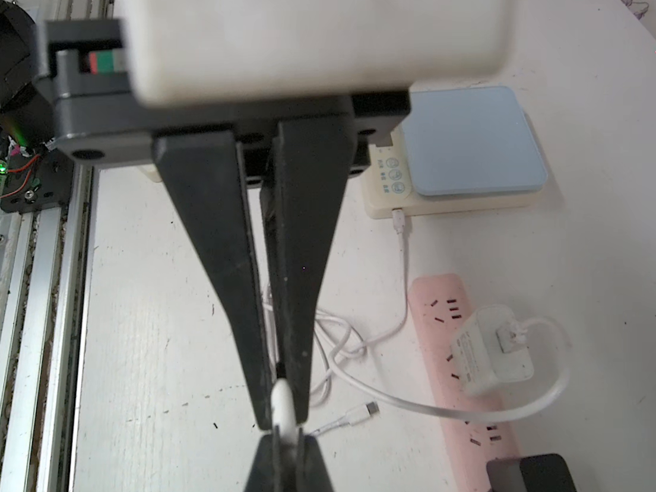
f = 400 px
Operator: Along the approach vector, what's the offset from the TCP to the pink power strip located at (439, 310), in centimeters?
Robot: Roughly 20.6 cm
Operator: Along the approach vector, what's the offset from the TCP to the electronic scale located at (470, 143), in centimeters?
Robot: Roughly 33.4 cm
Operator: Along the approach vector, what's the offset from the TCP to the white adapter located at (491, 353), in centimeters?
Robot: Roughly 13.4 cm
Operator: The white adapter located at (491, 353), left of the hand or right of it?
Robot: Right
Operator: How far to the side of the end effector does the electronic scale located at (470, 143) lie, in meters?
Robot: 0.183 m to the right
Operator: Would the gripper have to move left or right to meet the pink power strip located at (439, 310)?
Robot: Right
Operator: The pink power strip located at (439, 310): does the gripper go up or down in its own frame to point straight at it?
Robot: Down
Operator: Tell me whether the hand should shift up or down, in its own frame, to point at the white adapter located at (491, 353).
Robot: Down
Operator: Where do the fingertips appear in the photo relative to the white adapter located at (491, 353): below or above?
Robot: Below
